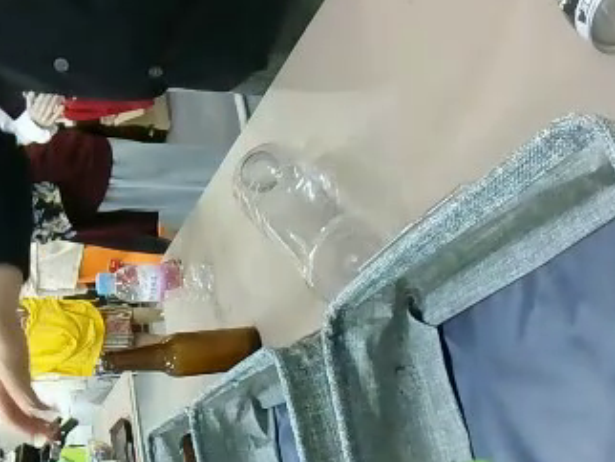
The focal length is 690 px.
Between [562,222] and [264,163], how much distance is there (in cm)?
48.1

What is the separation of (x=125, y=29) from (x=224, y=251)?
1.245 feet

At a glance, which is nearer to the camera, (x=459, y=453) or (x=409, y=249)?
(x=409, y=249)

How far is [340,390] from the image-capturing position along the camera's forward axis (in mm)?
477

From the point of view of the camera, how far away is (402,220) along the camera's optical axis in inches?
21.80

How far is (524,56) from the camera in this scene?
417mm

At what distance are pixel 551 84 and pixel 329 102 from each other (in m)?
0.292

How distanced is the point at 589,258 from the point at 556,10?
5.94 inches

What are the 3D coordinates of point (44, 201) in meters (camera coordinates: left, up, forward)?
(0.812, 0.103, 2.043)

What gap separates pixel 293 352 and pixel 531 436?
213 millimetres

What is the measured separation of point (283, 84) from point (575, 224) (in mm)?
454

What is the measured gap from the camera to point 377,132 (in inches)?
22.95

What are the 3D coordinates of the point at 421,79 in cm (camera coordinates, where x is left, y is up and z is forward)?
(-8.8, 11.8, 52.1)

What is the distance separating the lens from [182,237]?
1.148m

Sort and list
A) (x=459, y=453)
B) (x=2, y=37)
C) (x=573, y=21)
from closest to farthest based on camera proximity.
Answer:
1. (x=573, y=21)
2. (x=459, y=453)
3. (x=2, y=37)

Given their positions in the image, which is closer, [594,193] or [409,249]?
[594,193]

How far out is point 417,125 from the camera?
1.733 feet

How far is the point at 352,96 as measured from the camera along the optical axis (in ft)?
2.037

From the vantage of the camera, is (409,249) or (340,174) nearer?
(409,249)

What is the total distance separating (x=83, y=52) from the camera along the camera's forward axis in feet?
2.191

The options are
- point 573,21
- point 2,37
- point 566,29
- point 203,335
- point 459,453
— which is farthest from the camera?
point 203,335

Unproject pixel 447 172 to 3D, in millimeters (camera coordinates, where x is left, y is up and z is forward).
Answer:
(-103, 43, 498)

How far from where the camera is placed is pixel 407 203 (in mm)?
547
